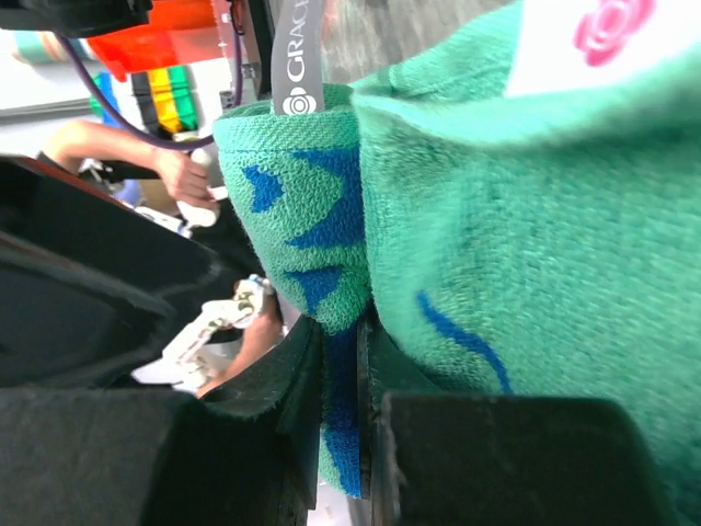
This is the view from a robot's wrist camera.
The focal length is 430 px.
I want to know how far the surface at (280, 50) is from the camera.
Answer:
0.102 m
Is the separation between the surface at (286, 194) and the camera under 0.26 m?
Answer:
yep
Let me know the depth of the surface at (23, 37).
Answer:
2.054 m
distance the surface at (523, 75) and the surface at (635, 399)
Answer:
0.049 m
Could you tell me how far apart the surface at (280, 50) and the surface at (23, 37) really are?
Answer:
2.722 m
How much more remote from the camera is the surface at (286, 362) than the surface at (523, 75)?
Answer:
0.029 m
How do the surface at (451, 259) and the surface at (635, 399) compare, which is closer to the camera?
Answer:
the surface at (635, 399)
